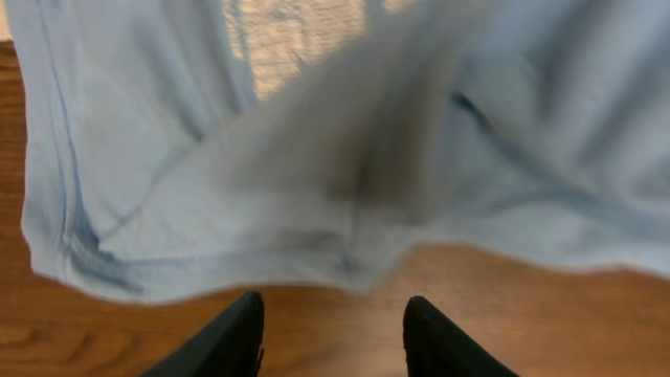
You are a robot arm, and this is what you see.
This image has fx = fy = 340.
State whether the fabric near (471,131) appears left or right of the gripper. Right.
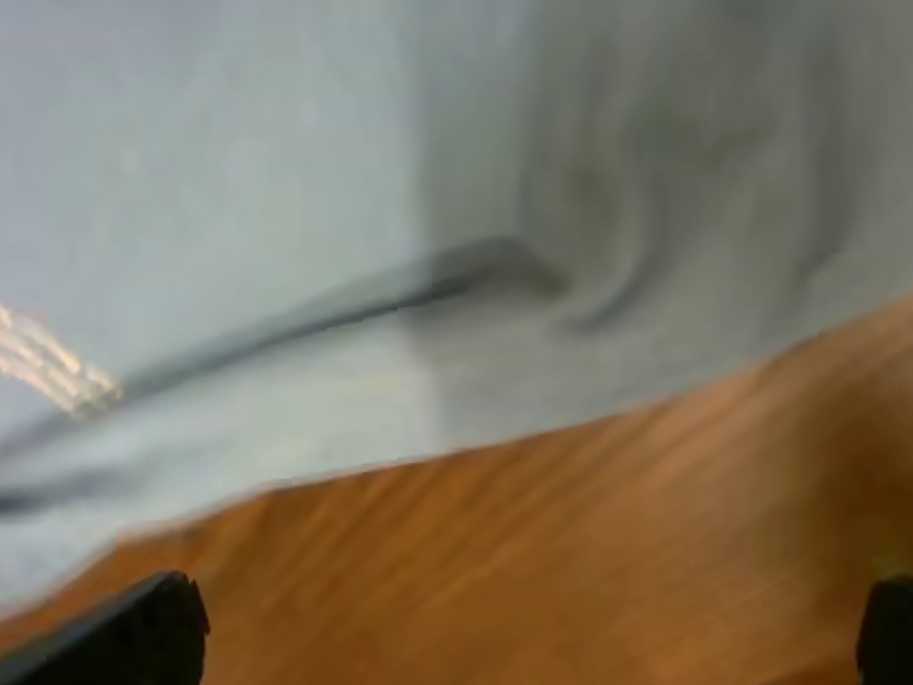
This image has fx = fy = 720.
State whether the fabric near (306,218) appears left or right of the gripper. Left.
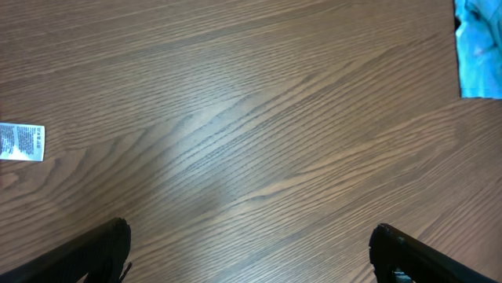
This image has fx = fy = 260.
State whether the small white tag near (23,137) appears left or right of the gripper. Left.
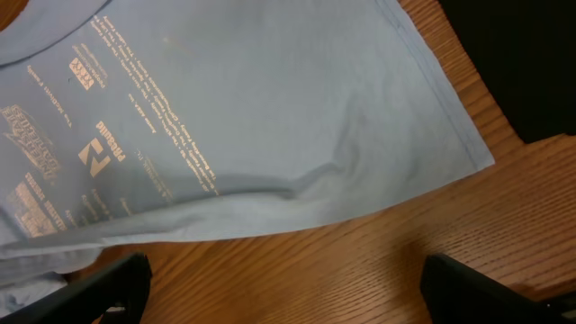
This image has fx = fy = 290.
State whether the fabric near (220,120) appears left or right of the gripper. Left.
